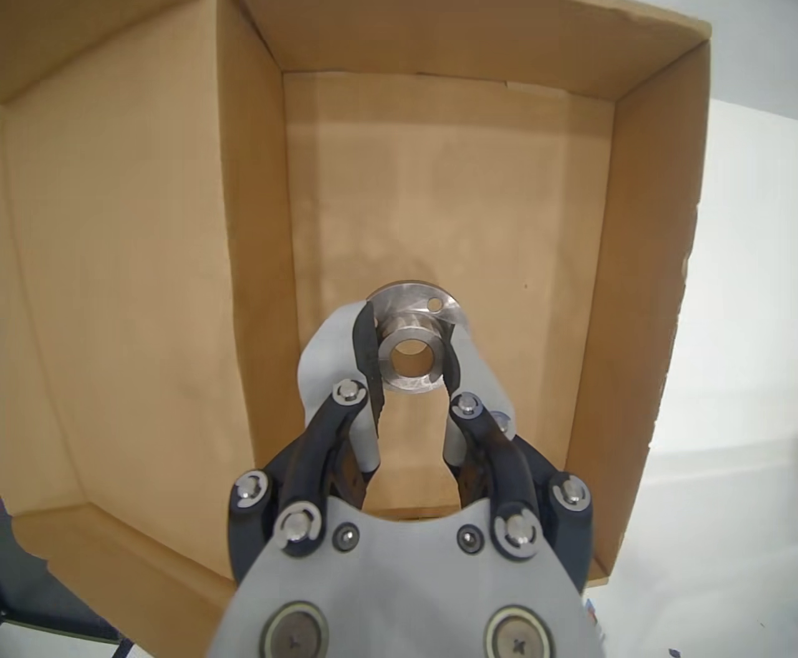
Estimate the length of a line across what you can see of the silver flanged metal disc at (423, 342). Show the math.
Real size ≈ 5.2 cm
Opposite edges: (413, 281), (431, 389)
Apparent size = √((431 - 413)² + (389 - 281)²) = 109 px
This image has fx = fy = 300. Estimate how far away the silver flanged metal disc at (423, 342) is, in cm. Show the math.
Distance = focal length · real size / apparent size = 300 · 5.2 / 109 = 14.3 cm
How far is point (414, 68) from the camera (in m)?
0.16
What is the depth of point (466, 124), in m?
0.18
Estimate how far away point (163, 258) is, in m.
0.14
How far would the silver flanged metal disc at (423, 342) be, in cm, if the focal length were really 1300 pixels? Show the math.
Distance = focal length · real size / apparent size = 1300 · 5.2 / 109 = 62.0 cm
